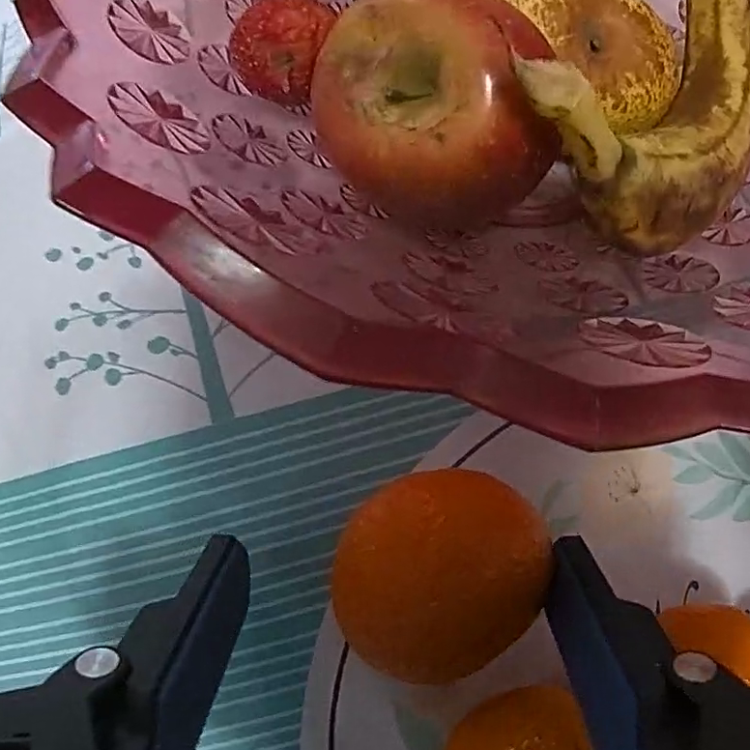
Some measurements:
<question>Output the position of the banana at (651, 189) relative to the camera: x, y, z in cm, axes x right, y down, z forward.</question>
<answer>(6.2, -4.9, 12.4)</answer>
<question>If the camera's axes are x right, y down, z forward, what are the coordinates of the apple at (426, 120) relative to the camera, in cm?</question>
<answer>(0.8, -6.0, 11.9)</answer>
